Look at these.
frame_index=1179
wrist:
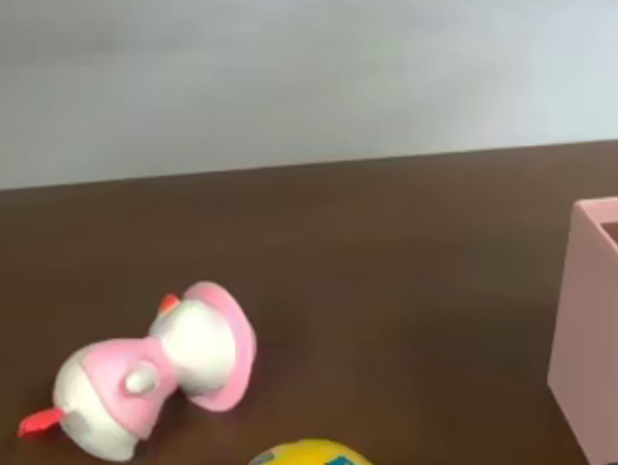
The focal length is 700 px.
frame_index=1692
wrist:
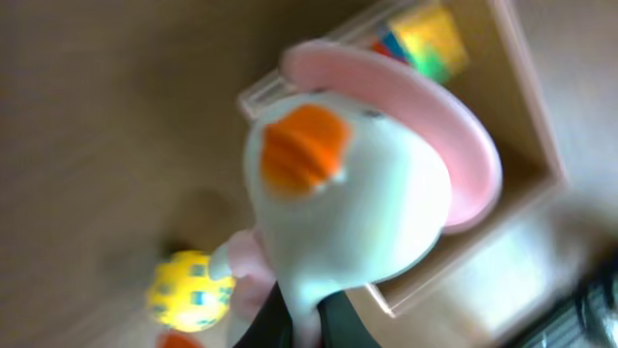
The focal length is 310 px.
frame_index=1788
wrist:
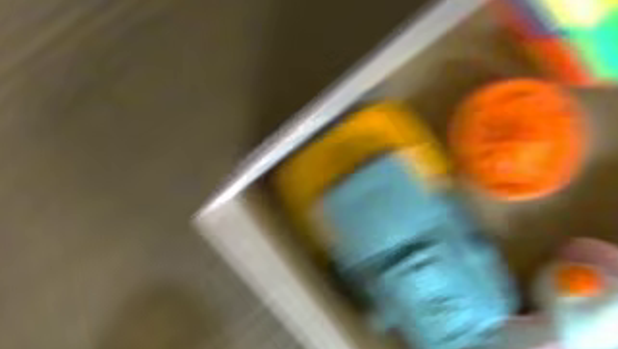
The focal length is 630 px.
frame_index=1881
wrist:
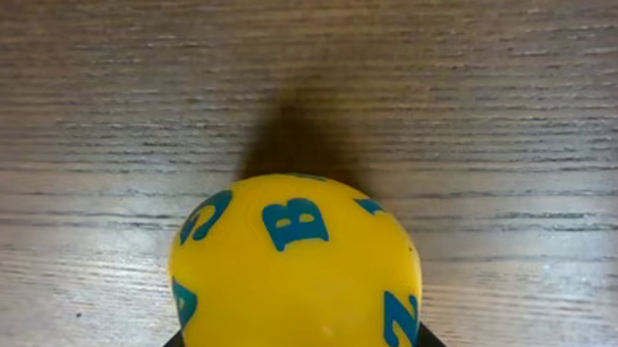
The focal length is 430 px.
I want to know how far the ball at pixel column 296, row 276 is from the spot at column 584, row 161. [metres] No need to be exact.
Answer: 0.08
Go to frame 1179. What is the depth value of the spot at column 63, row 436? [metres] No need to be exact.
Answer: 0.35
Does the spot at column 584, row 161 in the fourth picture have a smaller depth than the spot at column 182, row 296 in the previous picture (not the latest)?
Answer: yep
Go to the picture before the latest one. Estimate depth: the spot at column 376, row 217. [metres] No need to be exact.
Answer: 0.23
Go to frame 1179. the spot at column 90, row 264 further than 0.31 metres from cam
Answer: yep
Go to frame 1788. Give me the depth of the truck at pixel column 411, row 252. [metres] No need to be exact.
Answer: 0.23
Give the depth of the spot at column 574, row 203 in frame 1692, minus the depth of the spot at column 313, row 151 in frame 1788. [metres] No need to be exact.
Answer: 0.14
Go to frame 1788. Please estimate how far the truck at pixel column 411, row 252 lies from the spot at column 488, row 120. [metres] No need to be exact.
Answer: 0.08
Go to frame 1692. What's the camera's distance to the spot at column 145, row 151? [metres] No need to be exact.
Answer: 0.27
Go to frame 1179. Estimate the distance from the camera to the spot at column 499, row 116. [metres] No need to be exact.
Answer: 0.61
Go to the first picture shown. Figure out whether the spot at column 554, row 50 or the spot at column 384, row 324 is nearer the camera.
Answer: spot at column 384, row 324
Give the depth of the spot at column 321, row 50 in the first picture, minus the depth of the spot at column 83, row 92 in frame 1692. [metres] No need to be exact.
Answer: 0.33
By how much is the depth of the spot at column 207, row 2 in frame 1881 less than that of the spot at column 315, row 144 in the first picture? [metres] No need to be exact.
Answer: 0.53
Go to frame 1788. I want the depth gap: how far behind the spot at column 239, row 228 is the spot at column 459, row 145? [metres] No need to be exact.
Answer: 0.09
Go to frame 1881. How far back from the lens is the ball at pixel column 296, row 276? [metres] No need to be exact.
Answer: 0.07
